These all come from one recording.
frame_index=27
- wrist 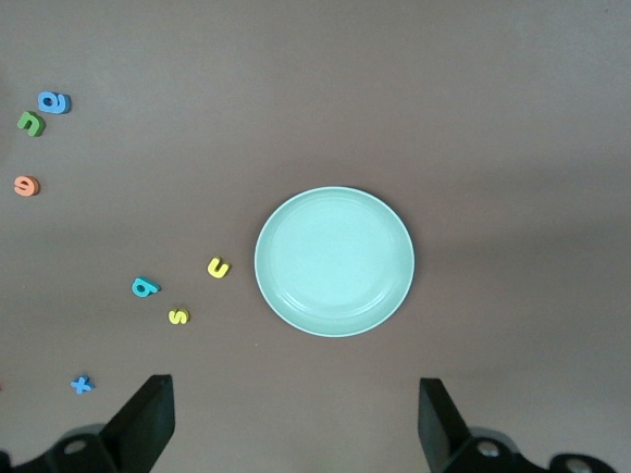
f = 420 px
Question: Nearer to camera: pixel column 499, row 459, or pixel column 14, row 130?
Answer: Pixel column 499, row 459.

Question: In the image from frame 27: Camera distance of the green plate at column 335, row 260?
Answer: 54.3 cm.

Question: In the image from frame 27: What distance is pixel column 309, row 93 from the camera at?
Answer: 49.0 cm.

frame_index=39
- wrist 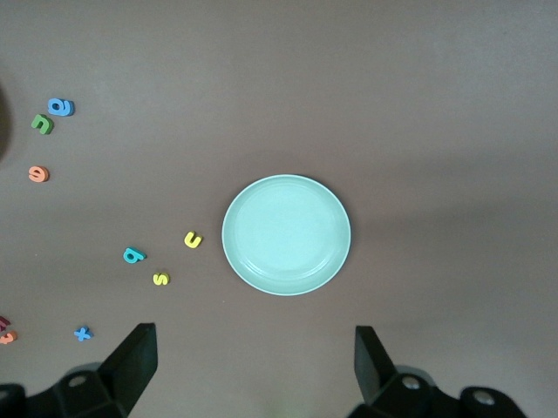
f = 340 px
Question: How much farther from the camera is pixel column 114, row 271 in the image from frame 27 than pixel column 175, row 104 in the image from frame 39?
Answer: 7.8 cm.

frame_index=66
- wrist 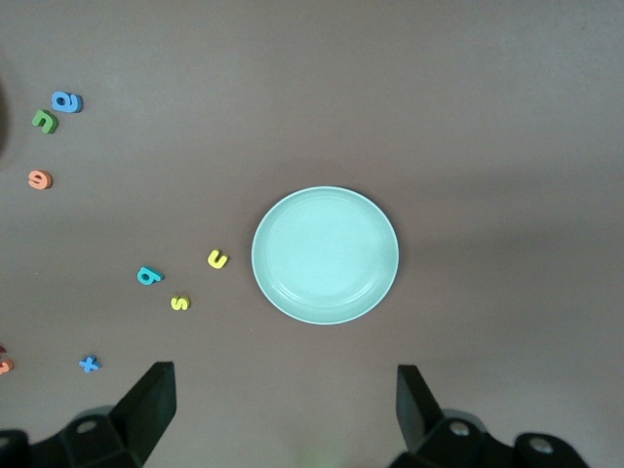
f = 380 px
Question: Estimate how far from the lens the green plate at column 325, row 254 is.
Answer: 53.0 cm.

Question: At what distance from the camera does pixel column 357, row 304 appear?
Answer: 54.0 cm.

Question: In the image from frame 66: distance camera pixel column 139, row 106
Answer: 48.3 cm.

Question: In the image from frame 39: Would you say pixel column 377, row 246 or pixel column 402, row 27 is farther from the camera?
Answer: Pixel column 377, row 246.

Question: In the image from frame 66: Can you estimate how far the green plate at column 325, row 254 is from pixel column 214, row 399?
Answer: 31.1 cm.

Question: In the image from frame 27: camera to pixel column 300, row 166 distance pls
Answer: 51.5 cm.

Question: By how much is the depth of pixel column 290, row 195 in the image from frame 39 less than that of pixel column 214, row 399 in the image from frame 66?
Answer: 9.0 cm.

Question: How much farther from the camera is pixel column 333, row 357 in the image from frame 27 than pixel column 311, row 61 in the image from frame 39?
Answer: 11.5 cm.

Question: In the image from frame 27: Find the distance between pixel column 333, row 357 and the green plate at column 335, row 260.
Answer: 14.4 cm.

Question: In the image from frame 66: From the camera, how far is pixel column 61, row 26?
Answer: 45.8 cm.

